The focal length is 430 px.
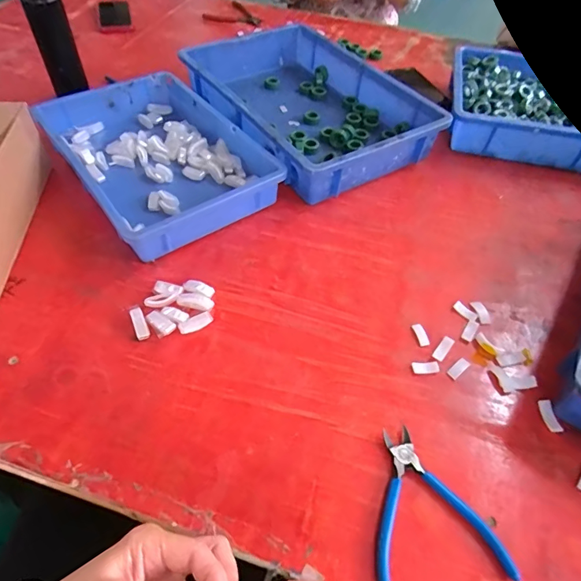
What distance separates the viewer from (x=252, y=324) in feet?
1.699

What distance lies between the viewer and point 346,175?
64.4 centimetres

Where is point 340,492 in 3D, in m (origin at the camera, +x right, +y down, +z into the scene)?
(0.047, 0.189, 0.400)

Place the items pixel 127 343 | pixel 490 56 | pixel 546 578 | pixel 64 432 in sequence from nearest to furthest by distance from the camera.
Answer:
pixel 546 578
pixel 64 432
pixel 127 343
pixel 490 56

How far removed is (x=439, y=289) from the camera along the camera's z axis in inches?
22.10

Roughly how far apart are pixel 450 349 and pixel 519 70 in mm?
671

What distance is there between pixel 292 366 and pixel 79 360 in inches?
9.23

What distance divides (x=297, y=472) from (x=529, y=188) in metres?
0.609

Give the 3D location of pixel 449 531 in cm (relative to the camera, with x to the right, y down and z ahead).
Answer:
(14.4, 21.8, 38.7)

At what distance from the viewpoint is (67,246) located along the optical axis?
1.896 ft

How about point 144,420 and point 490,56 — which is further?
point 490,56

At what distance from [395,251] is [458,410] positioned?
0.236 metres

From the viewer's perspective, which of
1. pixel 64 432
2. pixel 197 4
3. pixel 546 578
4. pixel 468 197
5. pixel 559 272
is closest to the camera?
pixel 546 578

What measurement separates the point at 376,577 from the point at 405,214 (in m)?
0.477

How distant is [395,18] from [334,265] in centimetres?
119.4

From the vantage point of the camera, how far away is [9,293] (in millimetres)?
521

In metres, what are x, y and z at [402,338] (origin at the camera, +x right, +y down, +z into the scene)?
(0.133, 0.057, 0.510)

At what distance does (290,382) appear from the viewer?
47.0 centimetres

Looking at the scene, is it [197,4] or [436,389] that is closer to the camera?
[436,389]

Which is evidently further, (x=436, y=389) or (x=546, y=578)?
(x=436, y=389)

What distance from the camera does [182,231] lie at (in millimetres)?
556

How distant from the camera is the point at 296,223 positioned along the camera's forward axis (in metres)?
0.631

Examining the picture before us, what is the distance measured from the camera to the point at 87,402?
44.7cm
